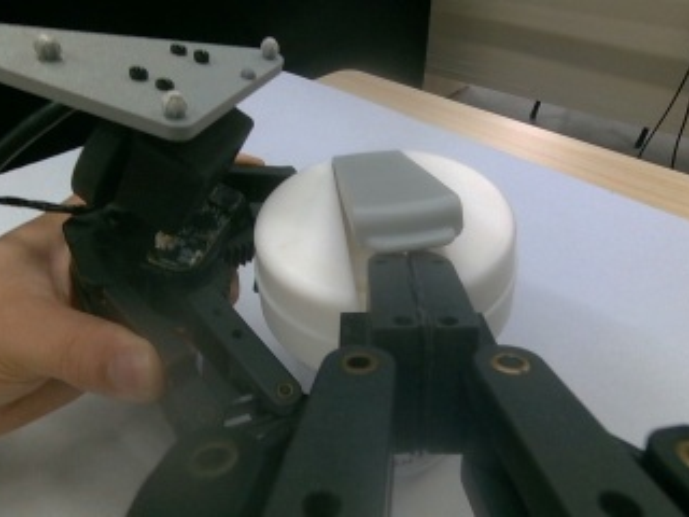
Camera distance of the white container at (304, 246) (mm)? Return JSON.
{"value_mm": 115}
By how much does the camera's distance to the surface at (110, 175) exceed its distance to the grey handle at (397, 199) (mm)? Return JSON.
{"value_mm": 28}
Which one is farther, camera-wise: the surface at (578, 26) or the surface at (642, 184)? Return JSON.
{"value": "surface at (578, 26)"}
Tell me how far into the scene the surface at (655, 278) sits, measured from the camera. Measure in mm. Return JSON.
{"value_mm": 269}
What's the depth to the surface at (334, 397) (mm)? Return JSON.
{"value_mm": 62}
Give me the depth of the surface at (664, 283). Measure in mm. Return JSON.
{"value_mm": 266}
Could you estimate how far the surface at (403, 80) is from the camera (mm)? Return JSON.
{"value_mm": 1326}
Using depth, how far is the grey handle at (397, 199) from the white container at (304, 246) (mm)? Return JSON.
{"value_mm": 27}
